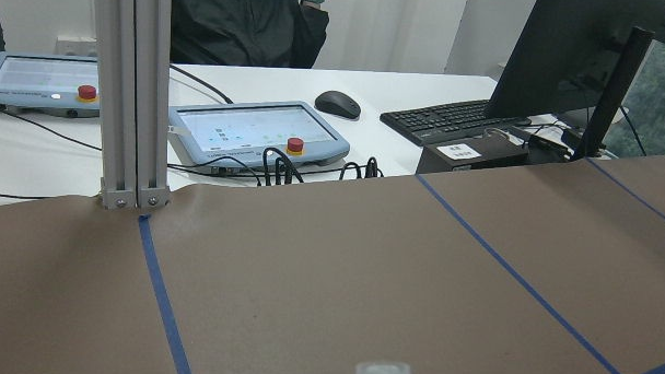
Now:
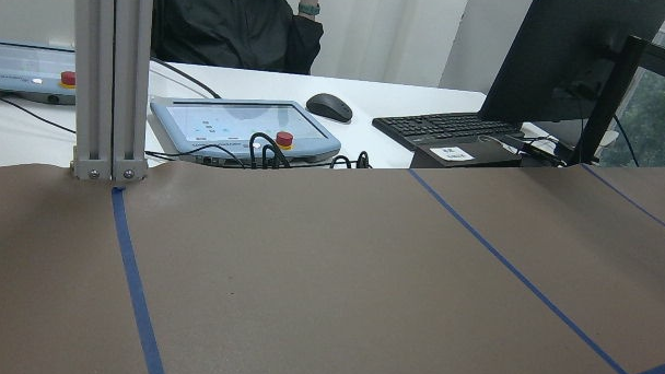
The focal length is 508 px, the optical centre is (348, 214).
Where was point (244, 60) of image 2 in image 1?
[251, 56]
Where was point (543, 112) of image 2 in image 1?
[549, 103]
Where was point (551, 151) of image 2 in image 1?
[558, 139]
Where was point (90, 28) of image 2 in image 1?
[112, 73]
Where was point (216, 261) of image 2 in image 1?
[238, 285]
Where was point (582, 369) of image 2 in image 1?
out of view
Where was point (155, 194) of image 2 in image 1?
[178, 218]
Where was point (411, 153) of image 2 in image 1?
[419, 150]
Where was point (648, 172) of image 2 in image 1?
[652, 162]
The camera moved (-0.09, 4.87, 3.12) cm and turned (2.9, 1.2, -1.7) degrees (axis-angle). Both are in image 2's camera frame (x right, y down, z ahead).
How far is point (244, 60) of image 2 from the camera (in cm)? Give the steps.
Same point in image 1: (251, 56)
Lens distortion: small
Without the rotation = (251, 56) rotated by (-2.9, -1.2, 1.7) degrees = (246, 80)
Disparity in y = 80 - 60 = 20 px
Pixels from centre = 80 - 214 = -134 px
Depth = (focal length * move down - pixels from centre * move ahead) / disparity = (508 * 4.87 - (-134) * 3.12) / 20 = (2473.96 - (-418.08)) / 20 = 2892.04 / 20 = 144.6 cm
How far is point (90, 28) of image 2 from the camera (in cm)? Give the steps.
Same point in image 1: (112, 73)
Lens distortion: small
Without the rotation = (112, 73) rotated by (-2.9, -1.2, 1.7) degrees = (106, 92)
Disparity in y = 92 - 28 = 64 px
Pixels from centre = 92 - 214 = -122 px
Depth = (focal length * move down - pixels from centre * move ahead) / disparity = (508 * 4.87 - (-122) * 3.12) / 64 = (2473.96 - (-380.64)) / 64 = 2854.6 / 64 = 44.6 cm
